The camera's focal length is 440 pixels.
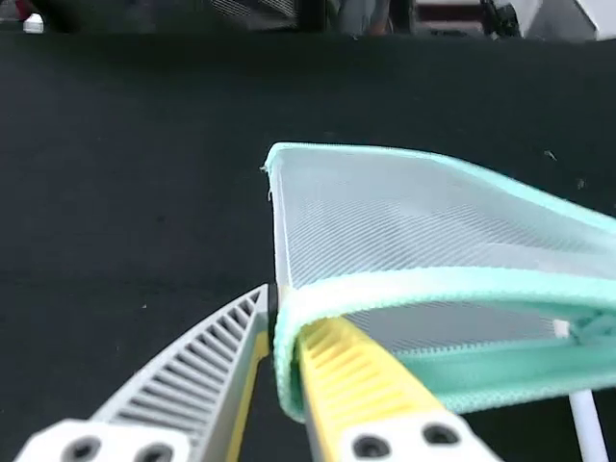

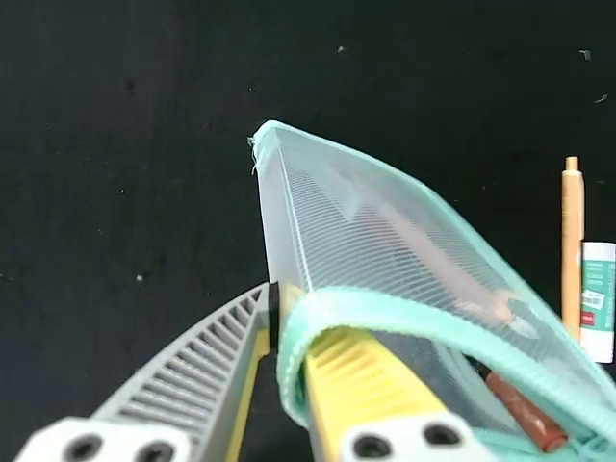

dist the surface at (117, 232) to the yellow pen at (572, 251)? Approximately 30.9 cm.
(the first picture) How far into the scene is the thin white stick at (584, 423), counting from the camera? The thin white stick at (584, 423) sits about 25.3 cm away.
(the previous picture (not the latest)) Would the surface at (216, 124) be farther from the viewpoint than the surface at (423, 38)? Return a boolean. False
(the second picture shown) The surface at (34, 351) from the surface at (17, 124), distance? They're about 14.9 cm apart.
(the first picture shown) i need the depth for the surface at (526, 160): That's 36.9 cm.
